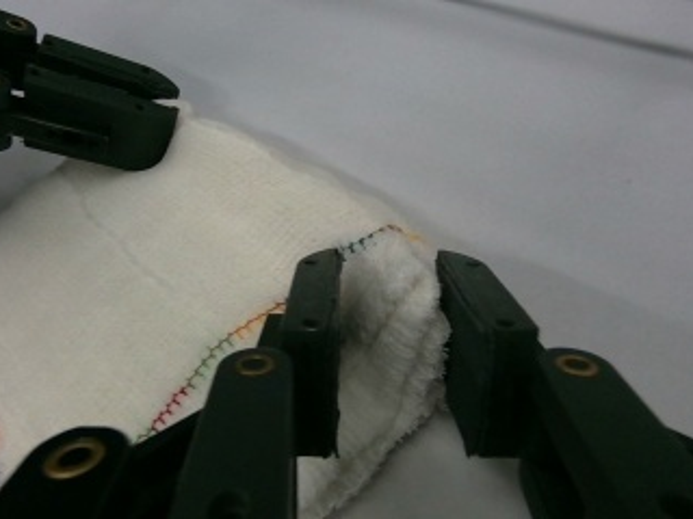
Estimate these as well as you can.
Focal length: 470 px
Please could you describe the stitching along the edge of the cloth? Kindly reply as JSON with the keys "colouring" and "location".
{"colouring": "multicoloured, including red, green, orange and dark blue", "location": "along the edge of the cloth"}
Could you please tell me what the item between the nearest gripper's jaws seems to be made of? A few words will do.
Soft, fluffy woven fabric
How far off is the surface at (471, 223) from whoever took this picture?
approximately 123 millimeters
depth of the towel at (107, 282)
approximately 118 millimeters
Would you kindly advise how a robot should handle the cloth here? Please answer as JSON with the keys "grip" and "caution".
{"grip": "pinch a fold or edge gently between the jaws", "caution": "move slowly so the fabric does not slip, snag or bunch up"}
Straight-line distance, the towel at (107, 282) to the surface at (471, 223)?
approximately 94 millimeters
